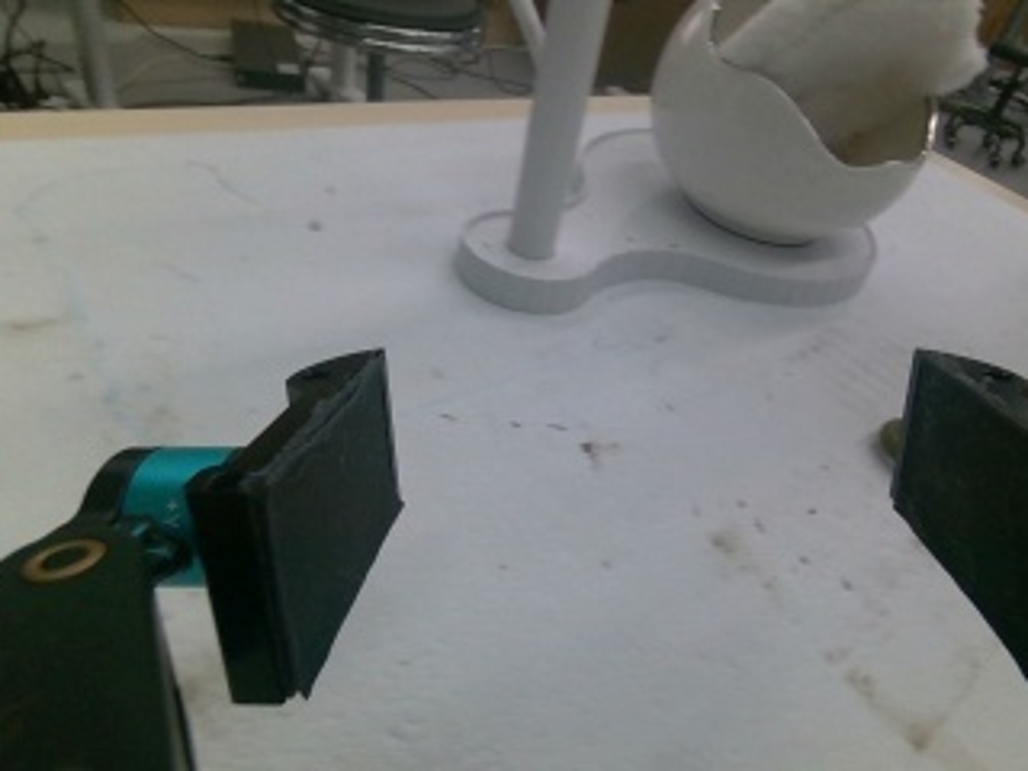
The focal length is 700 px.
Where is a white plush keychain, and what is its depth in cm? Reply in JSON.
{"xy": [856, 56], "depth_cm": 28.8}
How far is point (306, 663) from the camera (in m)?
0.075
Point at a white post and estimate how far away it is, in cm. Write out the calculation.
Pixel: (544, 152)
Endpoints: (530, 122), (581, 132)
Size in pixels = sqrt((581 - 530)**2 + (132 - 122)**2) = 52 px
Physical size ~ 1.9 cm
Depth = focal length * physical size / size in pixels = 700 * 1.9 / 52 = 25.6 cm
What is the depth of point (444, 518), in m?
0.193
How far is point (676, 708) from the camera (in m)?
0.167
